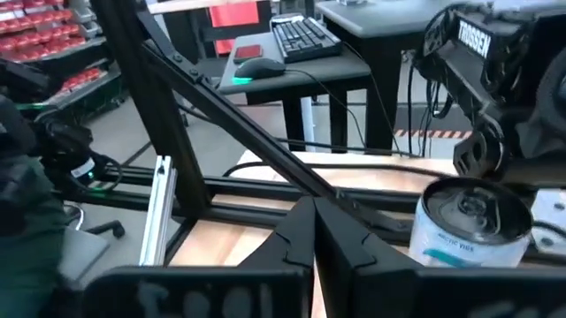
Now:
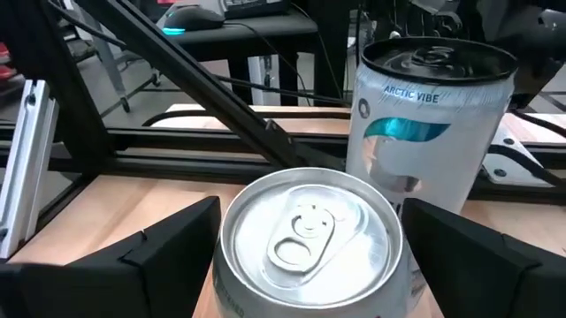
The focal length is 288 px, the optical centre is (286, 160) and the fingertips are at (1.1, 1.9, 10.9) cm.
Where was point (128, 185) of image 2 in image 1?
[223, 229]
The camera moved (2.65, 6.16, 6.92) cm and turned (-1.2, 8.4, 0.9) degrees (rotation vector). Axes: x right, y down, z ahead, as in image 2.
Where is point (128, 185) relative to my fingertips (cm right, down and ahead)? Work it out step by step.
In image 1: (223, 229)
Lens distortion: small
With the camera's turn undone = (223, 229) rotated by (1.2, -8.4, -0.9) degrees = (179, 227)
Disparity in x = 179 − 128 = 51 px
Pixels from centre = 179 − 286 = -107 px
Depth = (focal length × move right − pixels from centre × move ahead) ÷ disparity = (288 × 2.65 − (-107) × 6.92) ÷ 51 = (763.2 − (-740.44)) ÷ 51 = 1503.64 ÷ 51 = 29.5 cm
Right of the camera ≈ -16.4 cm
Down from the camera ≈ 2.6 cm
From the fingertips = (right, down, depth) − fingertips = (-16.4, 2.6, 29.5) − (1.1, 1.9, 10.9) = (-17.5, 0.7, 18.6) cm
Is that point where the fingertips would close? no
